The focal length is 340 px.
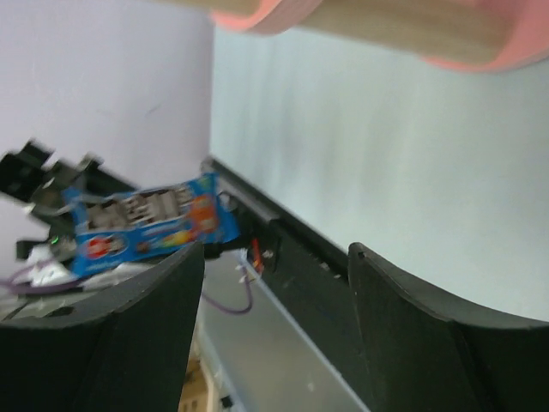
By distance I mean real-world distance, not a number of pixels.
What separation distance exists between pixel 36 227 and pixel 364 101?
726mm

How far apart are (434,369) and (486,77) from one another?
24.4 centimetres

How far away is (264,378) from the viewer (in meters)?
0.63

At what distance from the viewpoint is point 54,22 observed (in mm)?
605

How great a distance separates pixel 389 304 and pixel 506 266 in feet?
0.65

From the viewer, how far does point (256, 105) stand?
560mm

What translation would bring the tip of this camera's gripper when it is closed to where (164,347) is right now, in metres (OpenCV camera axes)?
(-0.032, 0.024, -0.052)

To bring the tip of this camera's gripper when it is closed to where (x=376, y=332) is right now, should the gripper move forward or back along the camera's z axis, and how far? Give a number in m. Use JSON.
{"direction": "back", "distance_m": 0.041}

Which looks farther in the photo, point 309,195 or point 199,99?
point 199,99

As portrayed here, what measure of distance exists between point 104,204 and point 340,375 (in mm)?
342

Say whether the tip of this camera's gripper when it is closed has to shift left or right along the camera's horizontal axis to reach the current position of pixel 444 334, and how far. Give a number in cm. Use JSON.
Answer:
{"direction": "right", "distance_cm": 3.3}

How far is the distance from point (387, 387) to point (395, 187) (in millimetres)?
249

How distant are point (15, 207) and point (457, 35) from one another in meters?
0.81

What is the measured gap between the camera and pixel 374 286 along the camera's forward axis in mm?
110

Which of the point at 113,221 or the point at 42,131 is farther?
the point at 42,131

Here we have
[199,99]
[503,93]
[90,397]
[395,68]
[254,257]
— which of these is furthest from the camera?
[199,99]

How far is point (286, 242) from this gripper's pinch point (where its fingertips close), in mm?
359

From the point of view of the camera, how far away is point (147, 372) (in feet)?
0.28

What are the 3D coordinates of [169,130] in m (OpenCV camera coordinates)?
(-0.252, -0.179, 0.776)

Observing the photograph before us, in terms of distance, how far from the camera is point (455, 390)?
0.06 metres

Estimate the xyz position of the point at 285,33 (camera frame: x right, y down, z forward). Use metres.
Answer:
(0.010, -0.244, 0.465)

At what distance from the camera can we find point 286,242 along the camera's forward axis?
0.50 meters

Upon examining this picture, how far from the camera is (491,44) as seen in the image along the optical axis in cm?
19.6

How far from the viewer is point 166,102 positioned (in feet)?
2.46

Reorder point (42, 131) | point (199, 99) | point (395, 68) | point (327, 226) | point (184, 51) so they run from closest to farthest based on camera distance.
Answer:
point (395, 68) < point (327, 226) < point (42, 131) < point (184, 51) < point (199, 99)

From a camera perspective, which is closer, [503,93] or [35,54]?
[503,93]

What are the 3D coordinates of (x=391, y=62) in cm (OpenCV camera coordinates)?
(10.6, -13.7, 31.2)
